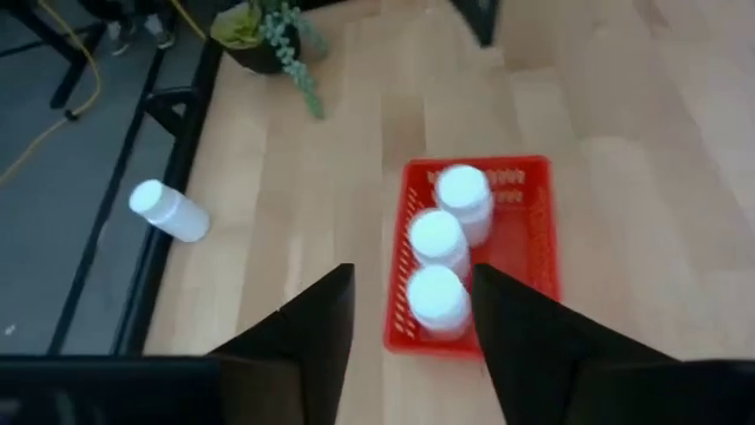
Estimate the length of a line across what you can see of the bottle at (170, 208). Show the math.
True size ≈ 4.2 cm
Edge pixels: (159, 228), (180, 193)
Size in pixels = √((180 - 159)² + (228 - 193)²) = 41 px
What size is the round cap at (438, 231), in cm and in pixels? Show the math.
True size ≈ 3.7 cm
Edge pixels: (409, 242), (461, 224)
Size in pixels = √((461 - 409)² + (242 - 224)²) = 55 px
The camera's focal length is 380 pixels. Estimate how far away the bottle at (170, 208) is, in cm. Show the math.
Depth = focal length × true size / size in pixels = 380 × 4.2 / 41 = 38.9 cm
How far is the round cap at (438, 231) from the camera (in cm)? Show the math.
Depth = focal length × true size / size in pixels = 380 × 3.7 / 55 = 25.6 cm
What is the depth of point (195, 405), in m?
0.037
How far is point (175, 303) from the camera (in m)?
0.387
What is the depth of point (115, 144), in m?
1.913
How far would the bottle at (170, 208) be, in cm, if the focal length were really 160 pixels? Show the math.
Depth = focal length × true size / size in pixels = 160 × 4.2 / 41 = 16.4 cm
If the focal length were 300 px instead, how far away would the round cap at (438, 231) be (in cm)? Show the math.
Depth = focal length × true size / size in pixels = 300 × 3.7 / 55 = 20.2 cm
